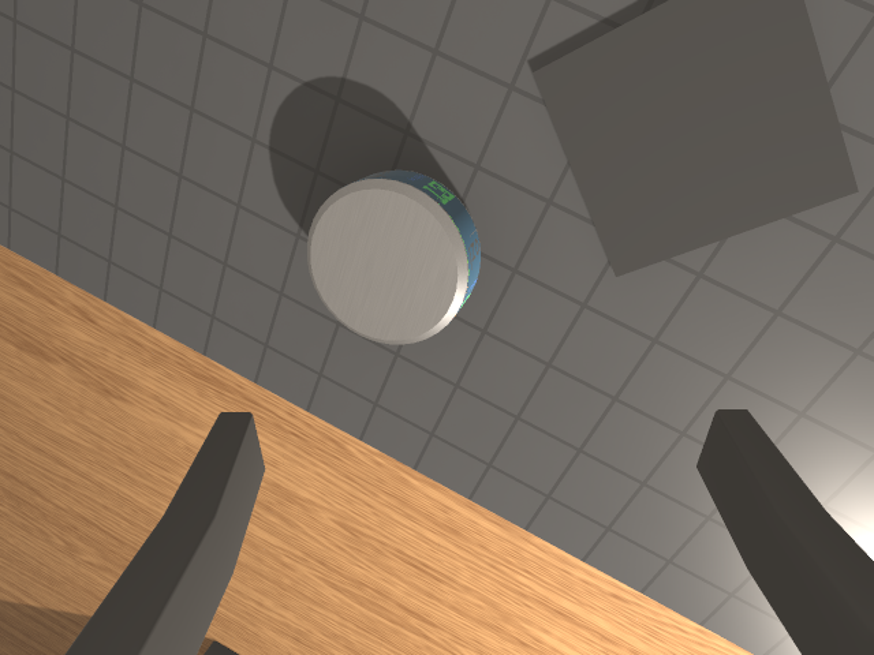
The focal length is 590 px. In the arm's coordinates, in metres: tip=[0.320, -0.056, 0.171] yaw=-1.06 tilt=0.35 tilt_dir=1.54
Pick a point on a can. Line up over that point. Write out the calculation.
Can: pixel (393, 255)
Where the gripper would land: (571, 219)
Error right in the image ≈ -0.080 m
Error up in the image ≈ -0.015 m
Image right, in the arm's axes = (cos(yaw), sin(yaw)) = (cos(-1.06), sin(-1.06)) = (0.489, -0.872)
Image up, in the arm's axes = (-sin(yaw), cos(yaw)) = (0.872, 0.489)
Move = error right × image right + error up × image up = -0.080 × (0.489, -0.872) + (-0.015) × (0.872, 0.489) = (-0.052, 0.062) m
Target = tip + move = (0.320, -0.056) + (-0.052, 0.062) = (0.268, 0.006) m
Length of the move = √((-0.052)² + 0.062²) = 0.081 m
Lined up before the move (within 0.02 m)? 0.081 ≥ 0.02, so no
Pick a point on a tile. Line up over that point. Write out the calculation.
Tile: pixel (697, 126)
Where the gripper would land: (571, 219)
Error right in the image ≈ 0.049 m
Error up in the image ≈ 0.045 m
Image right, in the arm's axes = (cos(yaw), sin(yaw)) = (cos(-1.06), sin(-1.06)) = (0.489, -0.872)
Image up, in the arm's axes = (-sin(yaw), cos(yaw)) = (0.872, 0.489)
Move = error right × image right + error up × image up = 0.049 × (0.489, -0.872) + 0.045 × (0.872, 0.489) = (0.063, -0.021) m
Target = tip + move = (0.320, -0.056) + (0.063, -0.021) = (0.383, -0.077) m
Length of the move = √(0.063² + (-0.021)²) = 0.066 m
Lined up before the move (within 0.02 m)? 0.066 ≥ 0.02, so no
